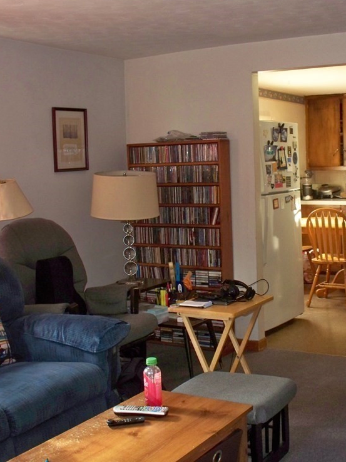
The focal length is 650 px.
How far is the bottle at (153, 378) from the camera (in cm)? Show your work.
Edge pixels: (152, 356), (153, 406)
Physical size ≈ 20.4 cm
Apparent size = √((153 - 152)² + (406 - 356)²) = 50 px
Distance = focal length × physical size / apparent size = 650 × 20.4 / 50 = 265.2 cm
